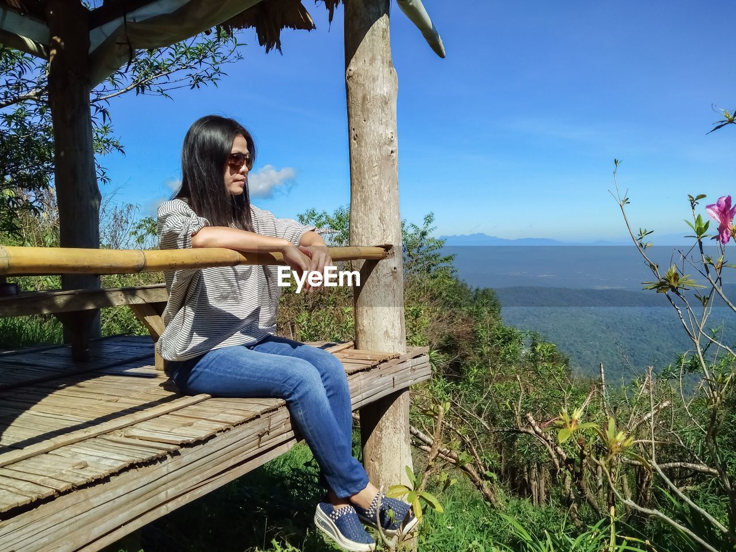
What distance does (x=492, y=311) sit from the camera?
11992mm

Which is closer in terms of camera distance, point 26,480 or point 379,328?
point 26,480

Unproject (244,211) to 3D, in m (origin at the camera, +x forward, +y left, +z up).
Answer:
(2.48, 0.51, 0.26)

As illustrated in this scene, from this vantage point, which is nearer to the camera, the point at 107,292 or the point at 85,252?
the point at 85,252

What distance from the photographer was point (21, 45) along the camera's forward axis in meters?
4.41

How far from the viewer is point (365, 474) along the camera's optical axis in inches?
88.4

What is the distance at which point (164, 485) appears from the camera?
1.72m

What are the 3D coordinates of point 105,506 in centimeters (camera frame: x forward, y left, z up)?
(154, 67, -59)

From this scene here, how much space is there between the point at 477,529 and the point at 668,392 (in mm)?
2840

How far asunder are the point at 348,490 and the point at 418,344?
17.2 ft

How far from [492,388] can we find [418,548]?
380 cm

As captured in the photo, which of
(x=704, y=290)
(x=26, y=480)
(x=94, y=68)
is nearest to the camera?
(x=26, y=480)

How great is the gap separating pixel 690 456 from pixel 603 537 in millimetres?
1543

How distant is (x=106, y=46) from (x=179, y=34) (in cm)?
52

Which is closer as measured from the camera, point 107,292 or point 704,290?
point 704,290

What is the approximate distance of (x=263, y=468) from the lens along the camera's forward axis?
13.9ft

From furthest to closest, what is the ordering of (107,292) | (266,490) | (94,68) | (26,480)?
(94,68) → (266,490) → (107,292) → (26,480)

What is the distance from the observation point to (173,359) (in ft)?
7.54

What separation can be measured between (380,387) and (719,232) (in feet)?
5.34

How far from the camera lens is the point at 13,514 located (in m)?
1.36

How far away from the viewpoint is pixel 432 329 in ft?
29.0

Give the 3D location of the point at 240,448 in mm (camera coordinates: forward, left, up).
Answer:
(2020, 427, -577)

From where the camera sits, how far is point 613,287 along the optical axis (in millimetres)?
24594
